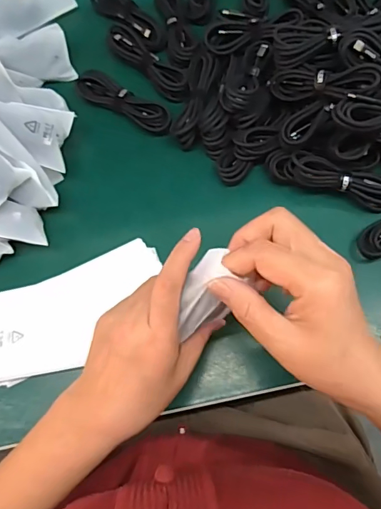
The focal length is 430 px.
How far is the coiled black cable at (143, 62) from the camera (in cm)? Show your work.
Edge pixels: (109, 30), (186, 95)
True span ≈ 11.1 cm
Span in pixels = √((186 - 109)² + (95 - 30)²) = 101 px
Distance from the camera = focal length × true span / span in pixels = 430 × 11.1 / 101 = 47.3 cm
